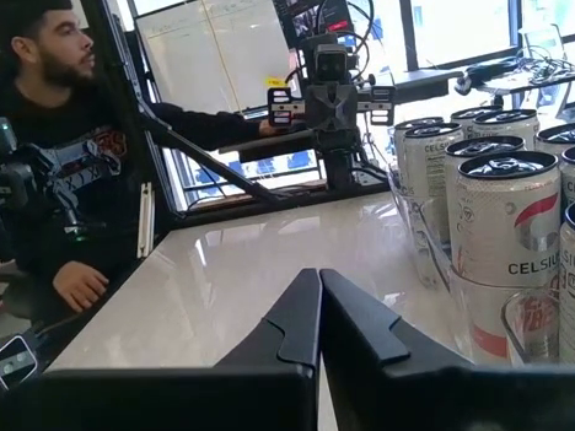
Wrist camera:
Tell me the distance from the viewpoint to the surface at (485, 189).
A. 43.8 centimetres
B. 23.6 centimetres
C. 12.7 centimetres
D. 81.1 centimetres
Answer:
B. 23.6 centimetres
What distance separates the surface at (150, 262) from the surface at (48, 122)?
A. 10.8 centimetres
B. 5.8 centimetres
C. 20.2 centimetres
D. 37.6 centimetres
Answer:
D. 37.6 centimetres
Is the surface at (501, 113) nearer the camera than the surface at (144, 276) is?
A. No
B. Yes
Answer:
B. Yes
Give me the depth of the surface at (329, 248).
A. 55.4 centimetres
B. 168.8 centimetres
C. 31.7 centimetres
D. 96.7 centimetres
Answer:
A. 55.4 centimetres
